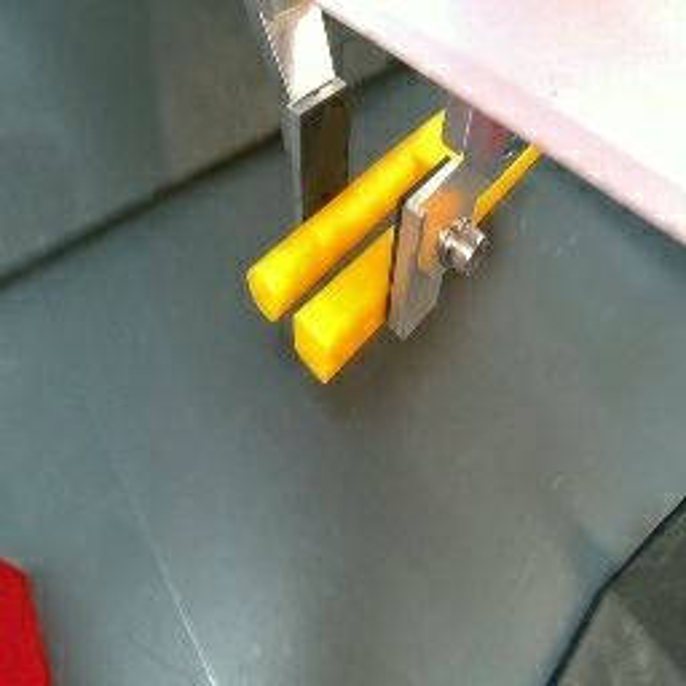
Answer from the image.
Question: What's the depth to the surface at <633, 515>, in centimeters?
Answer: Around 14.4 centimeters.

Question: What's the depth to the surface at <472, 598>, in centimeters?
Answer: Around 13.0 centimeters.

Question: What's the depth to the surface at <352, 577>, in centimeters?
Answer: Around 13.1 centimeters.

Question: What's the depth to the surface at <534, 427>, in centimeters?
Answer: Around 15.8 centimeters.

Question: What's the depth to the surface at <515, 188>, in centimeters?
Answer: Around 22.2 centimeters.

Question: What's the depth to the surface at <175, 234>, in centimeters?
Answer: Around 19.5 centimeters.

